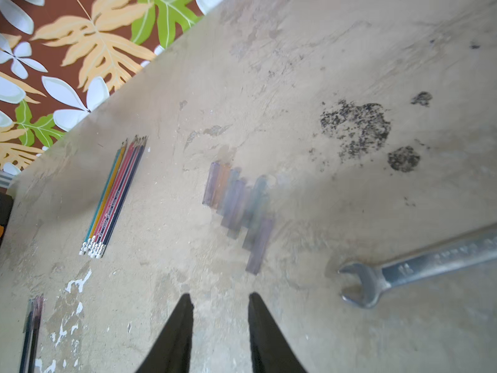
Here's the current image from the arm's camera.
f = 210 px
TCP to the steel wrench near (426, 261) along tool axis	3 cm
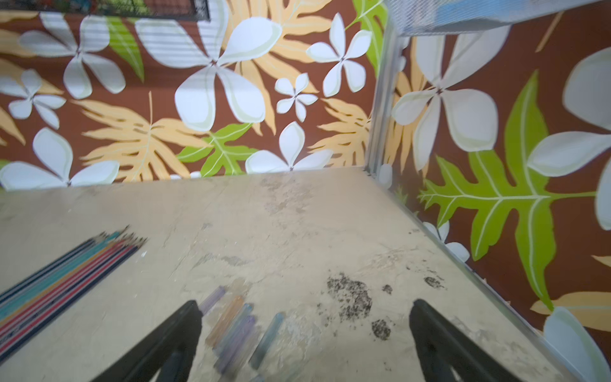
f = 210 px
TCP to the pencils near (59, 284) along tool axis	11 cm
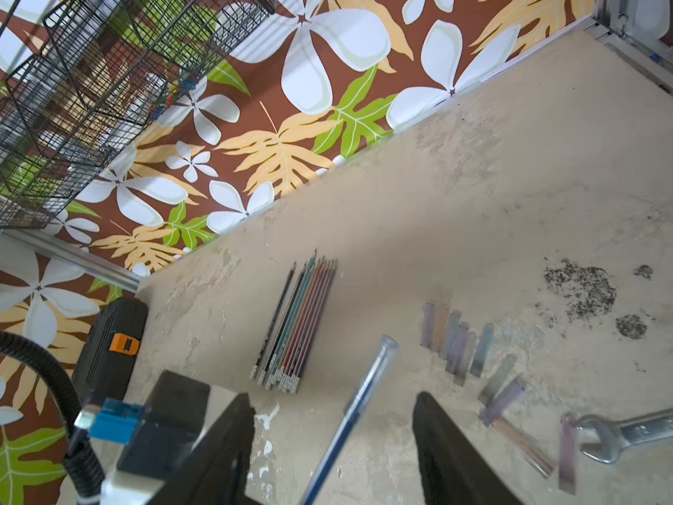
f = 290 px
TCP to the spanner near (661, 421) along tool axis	7 cm
